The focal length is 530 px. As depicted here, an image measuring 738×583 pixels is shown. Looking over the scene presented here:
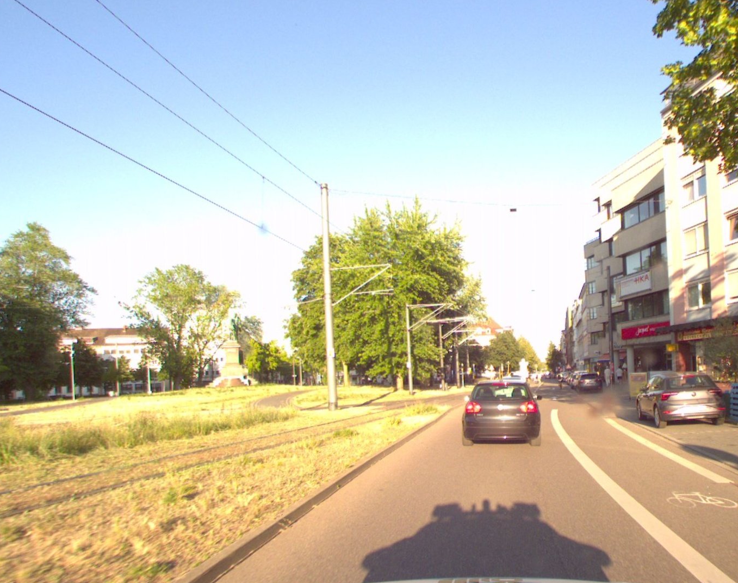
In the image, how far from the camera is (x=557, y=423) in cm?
1493

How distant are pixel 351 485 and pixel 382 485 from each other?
0.44m

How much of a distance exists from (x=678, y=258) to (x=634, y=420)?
17.5 meters

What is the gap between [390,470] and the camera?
828cm

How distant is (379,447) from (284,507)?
4.85 metres

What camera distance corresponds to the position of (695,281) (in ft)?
88.1

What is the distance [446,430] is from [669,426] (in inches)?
235

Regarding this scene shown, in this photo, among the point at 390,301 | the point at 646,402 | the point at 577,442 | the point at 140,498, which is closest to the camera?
the point at 140,498

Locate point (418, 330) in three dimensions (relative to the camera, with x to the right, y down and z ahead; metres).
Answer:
(4.30, 3.16, 43.26)

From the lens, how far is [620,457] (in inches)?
338

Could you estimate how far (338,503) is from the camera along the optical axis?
621cm

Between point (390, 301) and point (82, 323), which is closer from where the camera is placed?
point (390, 301)

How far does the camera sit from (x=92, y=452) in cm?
1292

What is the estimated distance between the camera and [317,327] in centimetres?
5732

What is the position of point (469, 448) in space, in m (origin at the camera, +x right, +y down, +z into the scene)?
(2.06, 3.15, 10.27)

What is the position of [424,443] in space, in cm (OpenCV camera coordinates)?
(128, 336, 1153)

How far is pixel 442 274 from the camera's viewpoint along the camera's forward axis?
47.1 m

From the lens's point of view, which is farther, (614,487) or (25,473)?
(25,473)

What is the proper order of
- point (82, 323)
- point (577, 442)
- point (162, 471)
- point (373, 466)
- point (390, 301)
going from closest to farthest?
point (373, 466)
point (162, 471)
point (577, 442)
point (390, 301)
point (82, 323)

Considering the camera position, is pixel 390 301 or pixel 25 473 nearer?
pixel 25 473

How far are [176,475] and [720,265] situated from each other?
26.8 meters

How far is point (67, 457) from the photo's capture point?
12216 millimetres

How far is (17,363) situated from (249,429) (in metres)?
62.5
